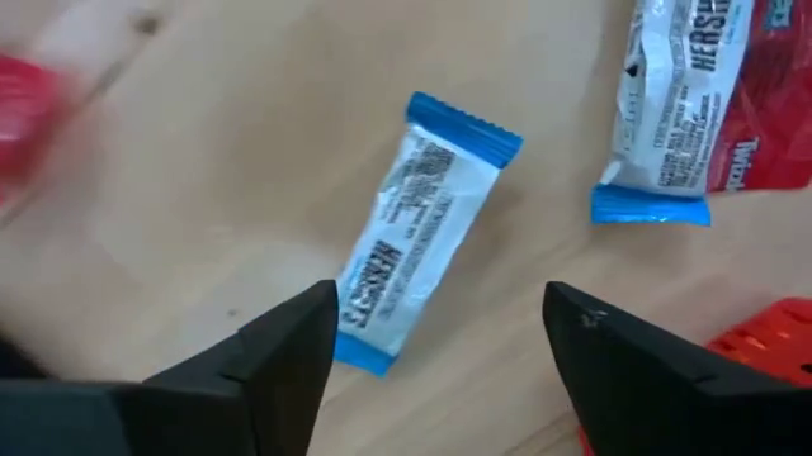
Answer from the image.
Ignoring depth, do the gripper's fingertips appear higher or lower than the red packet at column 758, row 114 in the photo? Lower.
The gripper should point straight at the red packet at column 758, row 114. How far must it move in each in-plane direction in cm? Right by 9.8 centimetres, up by 4.6 centimetres.
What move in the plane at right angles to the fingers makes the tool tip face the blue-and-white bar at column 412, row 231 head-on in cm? Left by 0.9 centimetres, up by 1.5 centimetres.
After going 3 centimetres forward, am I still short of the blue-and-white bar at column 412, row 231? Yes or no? No.
